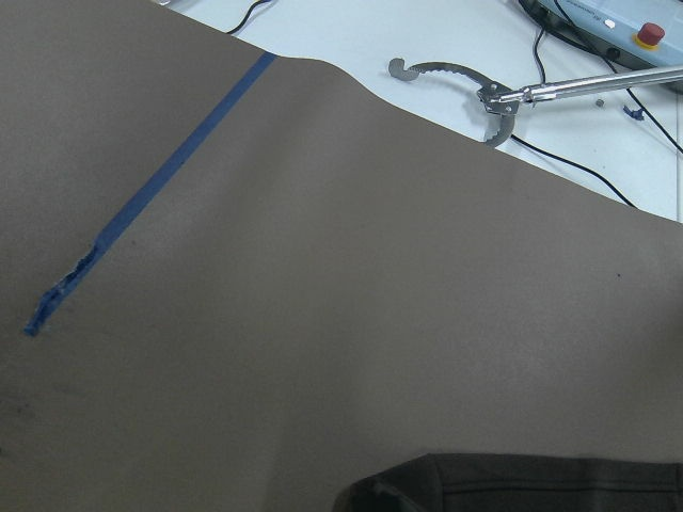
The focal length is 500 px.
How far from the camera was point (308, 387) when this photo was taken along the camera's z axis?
9.66 inches

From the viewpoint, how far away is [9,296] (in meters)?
0.242

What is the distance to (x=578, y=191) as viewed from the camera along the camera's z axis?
35.9 centimetres

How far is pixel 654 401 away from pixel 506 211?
14.1cm

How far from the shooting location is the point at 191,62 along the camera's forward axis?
1.165 feet

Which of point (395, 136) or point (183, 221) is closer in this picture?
point (183, 221)

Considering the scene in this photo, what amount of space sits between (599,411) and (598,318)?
0.193 feet

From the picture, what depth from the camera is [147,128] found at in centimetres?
31.5

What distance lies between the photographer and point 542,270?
0.312 meters

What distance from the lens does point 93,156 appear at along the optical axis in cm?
29.6

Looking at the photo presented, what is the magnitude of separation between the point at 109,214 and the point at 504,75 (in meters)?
0.495

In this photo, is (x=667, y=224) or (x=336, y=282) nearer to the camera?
(x=336, y=282)

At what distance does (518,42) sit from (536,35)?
0.038 m

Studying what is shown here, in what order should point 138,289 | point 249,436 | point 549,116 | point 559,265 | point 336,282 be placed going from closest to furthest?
1. point 249,436
2. point 138,289
3. point 336,282
4. point 559,265
5. point 549,116

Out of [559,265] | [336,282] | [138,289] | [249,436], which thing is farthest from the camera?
[559,265]

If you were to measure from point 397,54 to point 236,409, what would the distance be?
473mm

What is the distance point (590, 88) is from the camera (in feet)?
1.839

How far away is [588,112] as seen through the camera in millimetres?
586

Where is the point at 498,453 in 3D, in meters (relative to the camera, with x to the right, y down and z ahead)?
(0.077, 0.096, 0.245)

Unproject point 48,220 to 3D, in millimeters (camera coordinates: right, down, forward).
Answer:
(-159, -21, 268)

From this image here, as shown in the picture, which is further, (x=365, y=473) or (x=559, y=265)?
(x=559, y=265)

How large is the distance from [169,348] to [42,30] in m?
0.261

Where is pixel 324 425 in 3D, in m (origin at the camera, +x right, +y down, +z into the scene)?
(-0.008, 0.079, 0.237)
